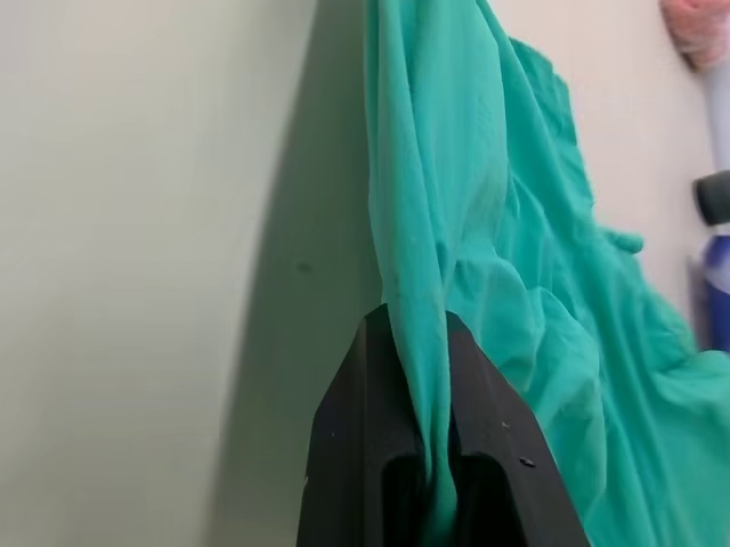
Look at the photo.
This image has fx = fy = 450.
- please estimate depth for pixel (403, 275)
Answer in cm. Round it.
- Its depth is about 7 centimetres.
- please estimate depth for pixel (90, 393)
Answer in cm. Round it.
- Its depth is about 9 centimetres.
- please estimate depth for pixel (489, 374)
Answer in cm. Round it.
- Its depth is about 7 centimetres.
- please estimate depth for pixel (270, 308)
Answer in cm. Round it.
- Its depth is about 12 centimetres.
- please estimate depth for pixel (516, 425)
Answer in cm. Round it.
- Its depth is about 6 centimetres.
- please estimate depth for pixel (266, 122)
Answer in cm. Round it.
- Its depth is about 13 centimetres.
